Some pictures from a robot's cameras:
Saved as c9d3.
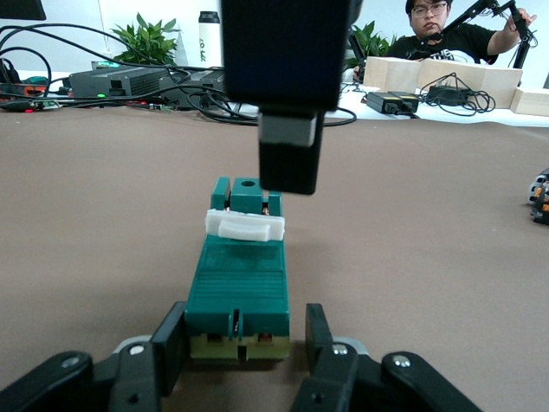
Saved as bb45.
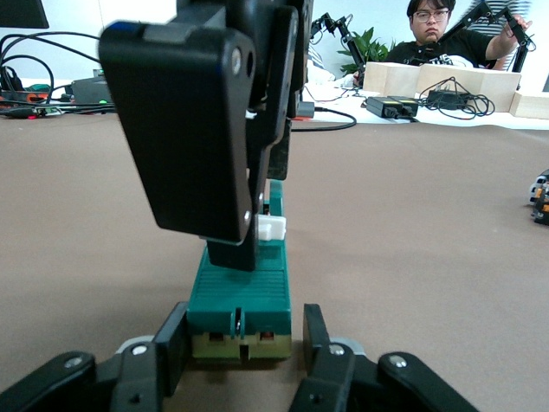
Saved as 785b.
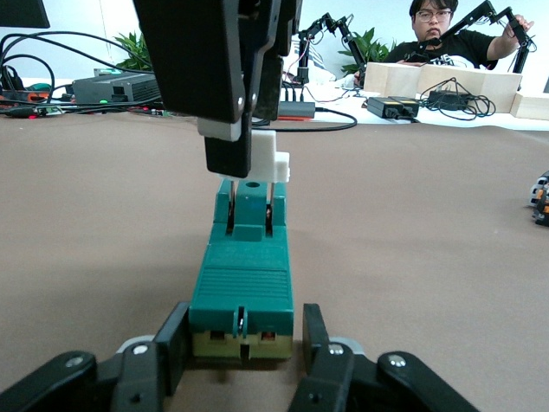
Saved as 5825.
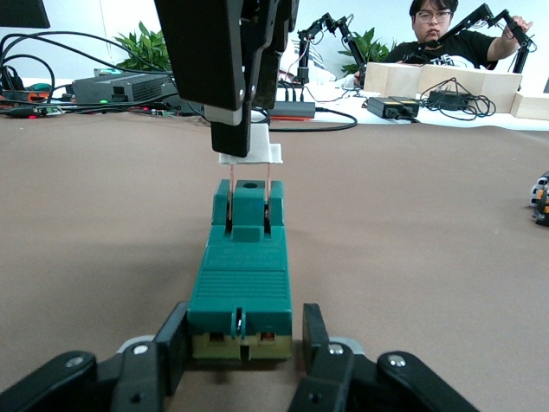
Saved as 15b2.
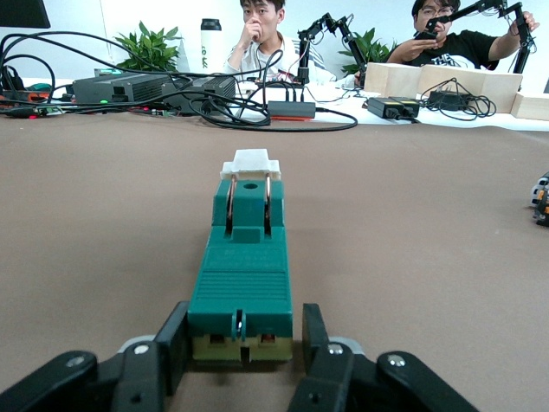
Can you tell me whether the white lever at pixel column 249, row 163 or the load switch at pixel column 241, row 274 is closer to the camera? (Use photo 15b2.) The load switch
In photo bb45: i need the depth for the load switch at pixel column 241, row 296 14.3cm
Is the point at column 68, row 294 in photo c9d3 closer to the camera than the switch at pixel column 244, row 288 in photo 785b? No
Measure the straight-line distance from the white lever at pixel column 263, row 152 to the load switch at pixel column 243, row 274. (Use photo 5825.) 7.7cm
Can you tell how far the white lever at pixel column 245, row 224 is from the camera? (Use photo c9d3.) 16.0cm
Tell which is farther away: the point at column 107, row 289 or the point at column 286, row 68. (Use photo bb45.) The point at column 107, row 289
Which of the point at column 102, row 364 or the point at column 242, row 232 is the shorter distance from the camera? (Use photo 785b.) The point at column 102, row 364
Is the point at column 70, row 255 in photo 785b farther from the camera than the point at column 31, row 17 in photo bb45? No
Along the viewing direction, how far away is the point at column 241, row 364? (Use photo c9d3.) 14.7cm
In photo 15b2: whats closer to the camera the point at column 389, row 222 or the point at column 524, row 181 The point at column 389, row 222
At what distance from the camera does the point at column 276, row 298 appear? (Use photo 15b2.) 14.3cm
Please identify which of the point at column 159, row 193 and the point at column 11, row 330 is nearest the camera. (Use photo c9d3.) The point at column 11, row 330
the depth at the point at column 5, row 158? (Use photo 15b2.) 38.9cm
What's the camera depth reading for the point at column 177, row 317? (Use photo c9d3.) 14.1cm
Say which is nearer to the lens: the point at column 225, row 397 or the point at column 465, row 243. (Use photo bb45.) The point at column 225, row 397
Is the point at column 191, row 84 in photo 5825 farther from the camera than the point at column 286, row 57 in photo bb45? Yes
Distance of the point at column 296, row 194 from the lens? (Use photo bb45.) 31.8cm
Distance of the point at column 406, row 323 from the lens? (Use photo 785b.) 17.0cm
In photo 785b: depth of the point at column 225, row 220 19.3cm
